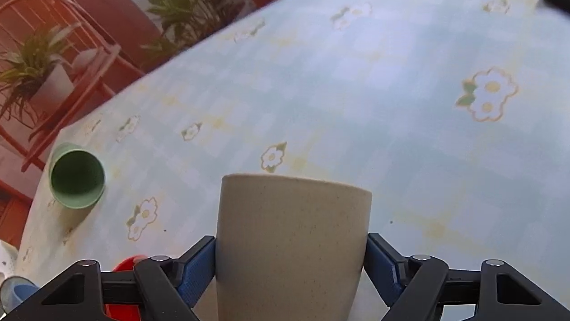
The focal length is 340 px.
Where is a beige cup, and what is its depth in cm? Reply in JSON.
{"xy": [291, 253], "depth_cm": 10.6}
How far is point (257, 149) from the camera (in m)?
0.263
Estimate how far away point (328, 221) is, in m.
0.108
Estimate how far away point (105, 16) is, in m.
0.724
